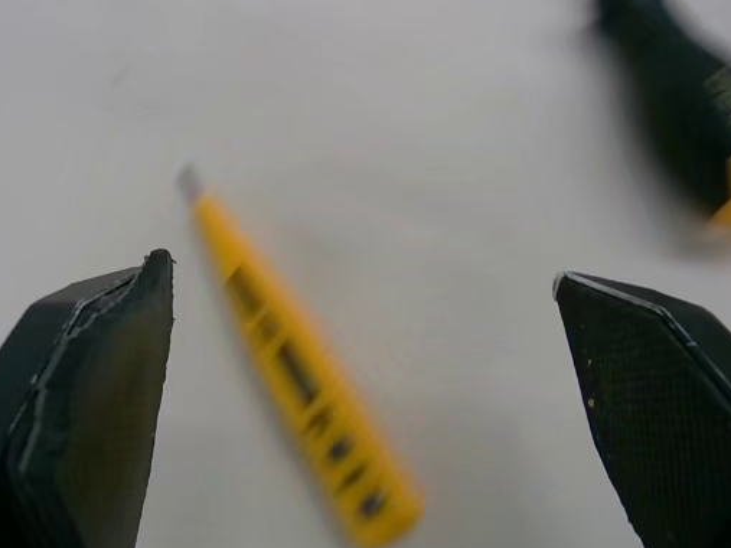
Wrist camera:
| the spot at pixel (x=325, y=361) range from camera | 0.142 meters |
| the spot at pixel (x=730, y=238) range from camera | 0.146 meters |
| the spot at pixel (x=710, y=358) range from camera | 0.066 meters |
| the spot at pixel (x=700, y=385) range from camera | 0.065 meters |
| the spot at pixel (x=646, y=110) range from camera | 0.169 meters |
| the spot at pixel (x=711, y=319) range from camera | 0.072 meters |
